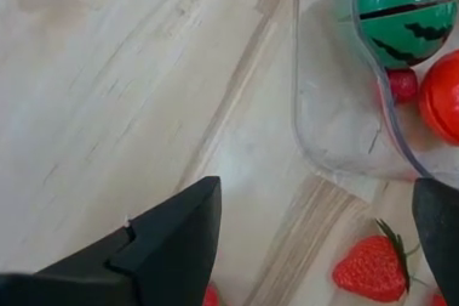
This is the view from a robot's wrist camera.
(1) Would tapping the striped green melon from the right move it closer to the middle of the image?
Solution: yes
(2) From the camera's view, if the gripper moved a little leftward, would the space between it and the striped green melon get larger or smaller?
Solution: larger
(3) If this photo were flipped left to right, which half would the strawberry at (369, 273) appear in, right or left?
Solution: left
